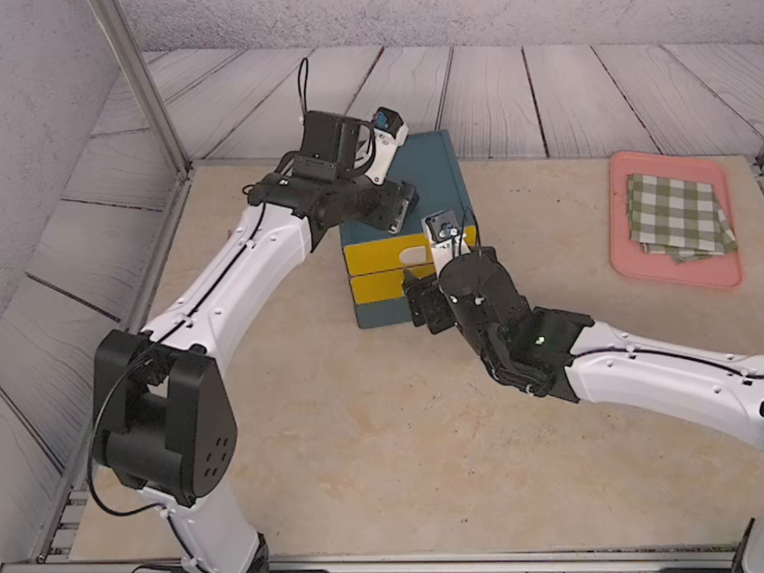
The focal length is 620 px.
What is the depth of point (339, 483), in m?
0.844
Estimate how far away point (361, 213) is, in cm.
79.1
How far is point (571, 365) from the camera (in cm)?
57.3
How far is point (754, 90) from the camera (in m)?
1.157
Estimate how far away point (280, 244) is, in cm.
57.5
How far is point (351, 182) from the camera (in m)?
0.742
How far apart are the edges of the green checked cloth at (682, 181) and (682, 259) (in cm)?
16.5
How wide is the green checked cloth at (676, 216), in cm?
17.7
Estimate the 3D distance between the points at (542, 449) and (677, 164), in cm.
64.6
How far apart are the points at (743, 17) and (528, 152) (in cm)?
44.7
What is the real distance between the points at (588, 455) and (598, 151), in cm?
61.9
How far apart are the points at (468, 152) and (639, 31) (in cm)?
39.5
